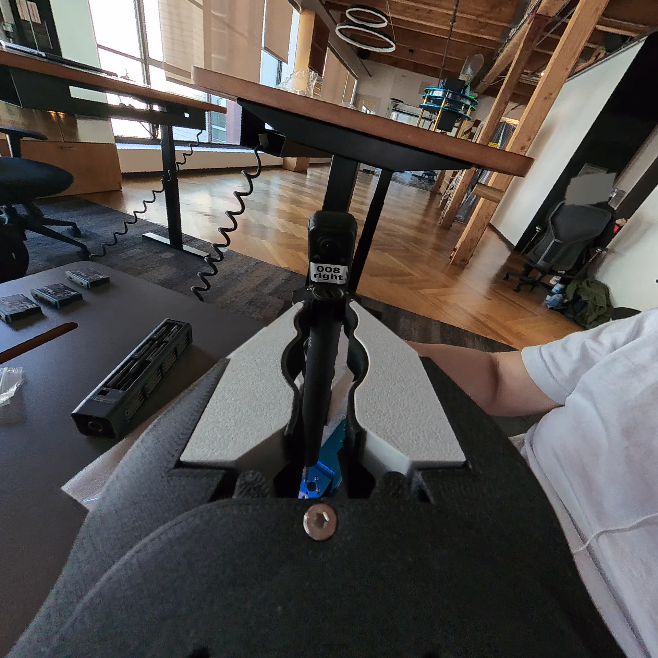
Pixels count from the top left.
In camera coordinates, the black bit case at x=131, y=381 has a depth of 30.9cm.
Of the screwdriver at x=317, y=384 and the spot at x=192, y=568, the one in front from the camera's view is the spot at x=192, y=568.
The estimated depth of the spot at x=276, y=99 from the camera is 58.6cm.
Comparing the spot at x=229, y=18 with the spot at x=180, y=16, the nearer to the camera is the spot at x=180, y=16.
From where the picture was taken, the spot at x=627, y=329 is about 31.2cm away.
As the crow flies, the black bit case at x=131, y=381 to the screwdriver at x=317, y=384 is 26.5cm.
